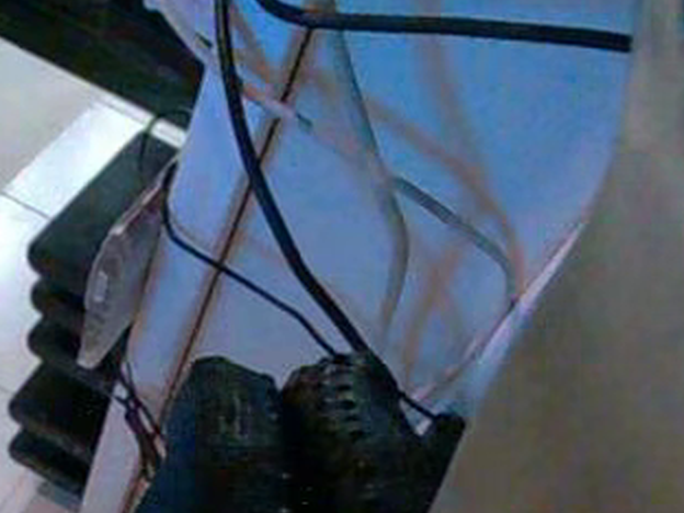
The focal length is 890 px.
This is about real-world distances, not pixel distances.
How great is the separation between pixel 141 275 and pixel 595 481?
0.467m

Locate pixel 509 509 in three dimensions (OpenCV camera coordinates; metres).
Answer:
(0.014, 0.022, 0.078)

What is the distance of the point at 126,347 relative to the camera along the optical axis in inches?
23.23

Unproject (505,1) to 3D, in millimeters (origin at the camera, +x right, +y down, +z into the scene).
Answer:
(63, -101, 370)

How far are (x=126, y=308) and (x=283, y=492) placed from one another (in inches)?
18.59

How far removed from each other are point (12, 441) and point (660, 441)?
882 mm

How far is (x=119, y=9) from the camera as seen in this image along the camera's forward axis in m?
0.509

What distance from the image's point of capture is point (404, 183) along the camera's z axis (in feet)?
1.415

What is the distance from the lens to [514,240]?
45.2 cm

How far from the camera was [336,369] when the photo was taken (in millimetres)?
95

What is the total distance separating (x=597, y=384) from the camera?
80mm

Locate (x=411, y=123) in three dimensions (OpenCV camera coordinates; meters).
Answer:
(0.030, -0.060, 0.417)

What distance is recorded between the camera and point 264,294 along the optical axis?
0.512 metres

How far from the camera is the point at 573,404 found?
81 millimetres

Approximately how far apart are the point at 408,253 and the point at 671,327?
0.390 metres

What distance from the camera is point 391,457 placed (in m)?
0.079
